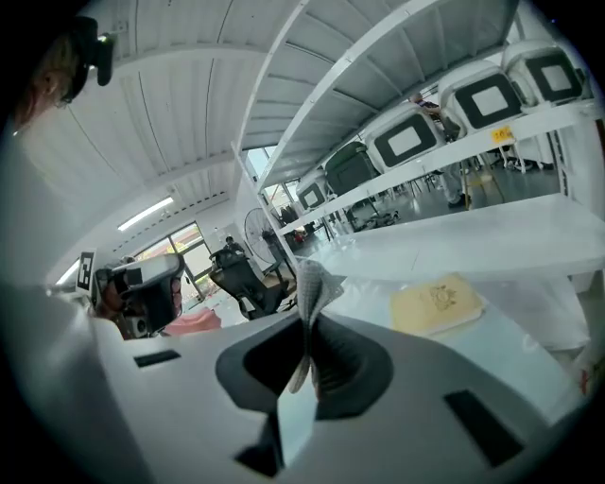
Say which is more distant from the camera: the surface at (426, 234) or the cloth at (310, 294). surface at (426, 234)
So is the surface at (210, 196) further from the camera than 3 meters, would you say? Yep.
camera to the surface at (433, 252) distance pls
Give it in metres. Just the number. 0.508
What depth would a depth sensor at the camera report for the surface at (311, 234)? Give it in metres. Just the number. 5.021
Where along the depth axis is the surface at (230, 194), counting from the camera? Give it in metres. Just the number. 3.924
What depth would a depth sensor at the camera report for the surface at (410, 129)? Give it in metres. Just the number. 0.396
